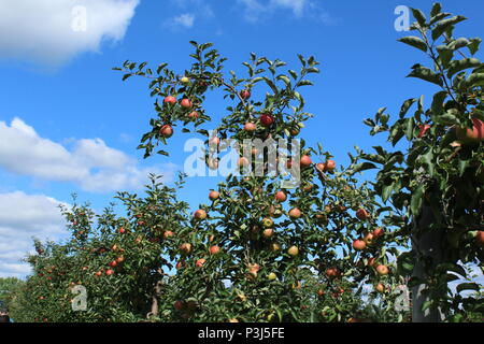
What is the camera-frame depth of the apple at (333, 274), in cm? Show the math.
Opposite edges: (325, 273), (340, 273)
Actual span across the view ≈ 14.4 cm
Apparent span = 340 - 325 = 15 px
Focal length ≈ 440 px
Depth = focal length × actual span / apparent span = 440 × 14.4 / 15 = 422.4 cm
